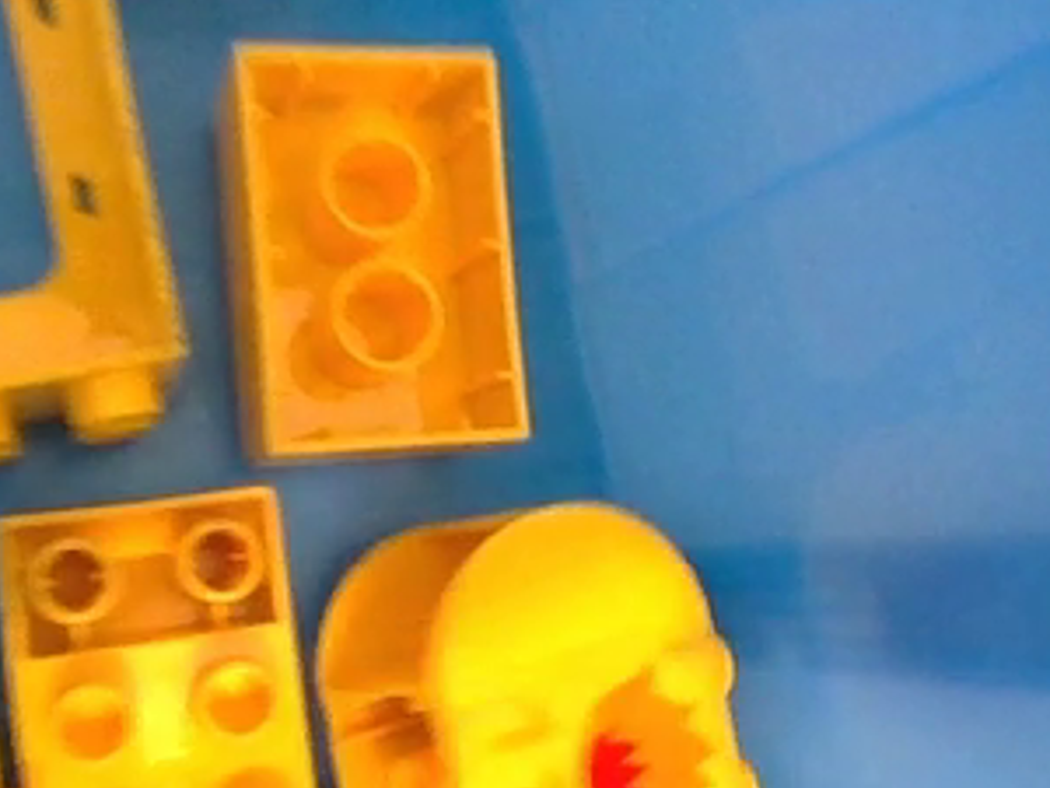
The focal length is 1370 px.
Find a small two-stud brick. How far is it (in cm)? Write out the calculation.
Position in the image: (362, 246)
Edge pixels: (363, 46), (388, 448)
Size in pixels = √((388 − 363)² + (448 − 46)²) = 403 px
Actual size ≈ 4.8 cm
Depth = focal length × actual size ÷ size in pixels = 1370 × 4.8 ÷ 403 = 16.3 cm
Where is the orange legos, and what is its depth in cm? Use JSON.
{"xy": [162, 761], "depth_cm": 15.2}
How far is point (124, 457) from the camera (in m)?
0.175
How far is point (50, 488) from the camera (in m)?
0.171
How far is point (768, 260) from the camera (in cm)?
14.8
